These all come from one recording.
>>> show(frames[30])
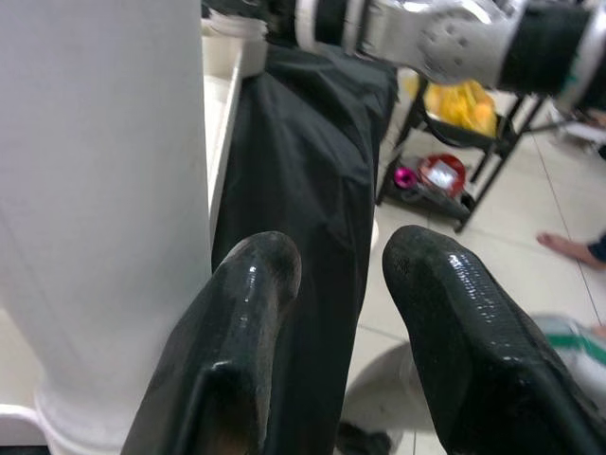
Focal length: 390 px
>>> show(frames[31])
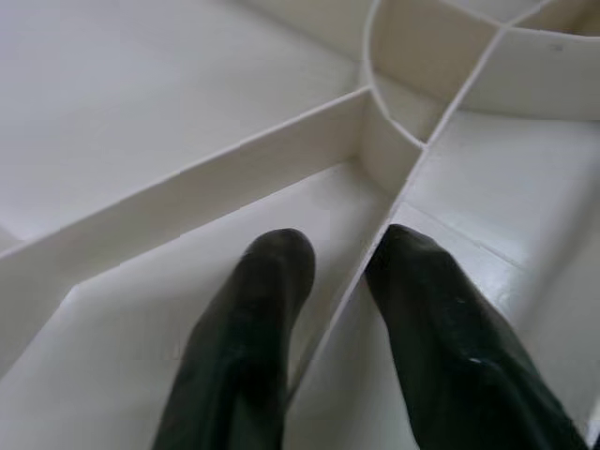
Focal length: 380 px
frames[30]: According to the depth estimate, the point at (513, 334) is 0.059 m from the camera.
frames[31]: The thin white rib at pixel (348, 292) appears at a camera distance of 0.102 m.
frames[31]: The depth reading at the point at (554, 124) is 0.128 m.
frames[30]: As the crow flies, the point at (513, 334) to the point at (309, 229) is 0.225 m.
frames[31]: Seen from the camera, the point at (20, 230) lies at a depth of 0.117 m.
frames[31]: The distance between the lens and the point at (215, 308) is 0.067 m.
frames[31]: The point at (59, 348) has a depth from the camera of 0.111 m.
